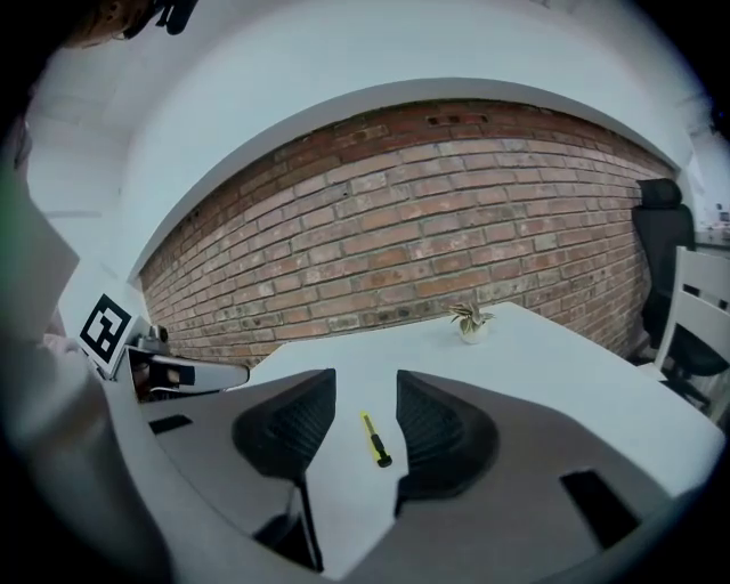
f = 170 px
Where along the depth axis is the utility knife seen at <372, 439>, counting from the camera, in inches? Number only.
7.0

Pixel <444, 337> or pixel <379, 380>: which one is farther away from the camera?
pixel <444, 337>

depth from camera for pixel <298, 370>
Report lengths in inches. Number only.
15.5

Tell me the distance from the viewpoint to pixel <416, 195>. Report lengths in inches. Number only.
17.9

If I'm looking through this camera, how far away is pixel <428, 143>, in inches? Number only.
16.4

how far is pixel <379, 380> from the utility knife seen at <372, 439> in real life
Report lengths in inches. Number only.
4.9

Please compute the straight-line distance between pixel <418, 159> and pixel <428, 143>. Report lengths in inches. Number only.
2.7

